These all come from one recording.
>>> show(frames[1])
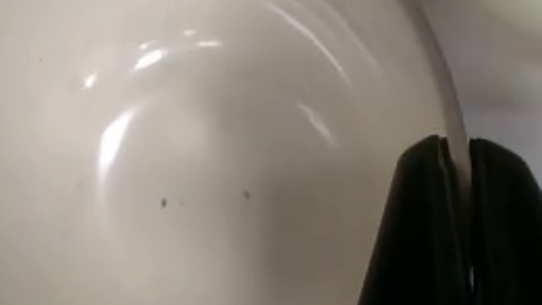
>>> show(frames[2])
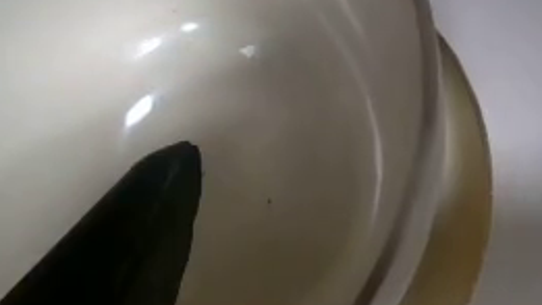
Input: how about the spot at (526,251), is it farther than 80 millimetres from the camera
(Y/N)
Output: Y.
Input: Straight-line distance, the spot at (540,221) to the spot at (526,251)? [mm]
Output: 10
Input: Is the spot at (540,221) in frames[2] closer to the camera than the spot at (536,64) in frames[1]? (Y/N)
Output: Y.
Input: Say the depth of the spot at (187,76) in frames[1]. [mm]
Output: 209
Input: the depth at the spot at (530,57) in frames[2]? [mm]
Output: 187
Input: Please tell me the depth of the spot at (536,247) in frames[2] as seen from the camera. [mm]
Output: 183
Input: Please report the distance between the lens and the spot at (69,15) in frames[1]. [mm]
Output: 200
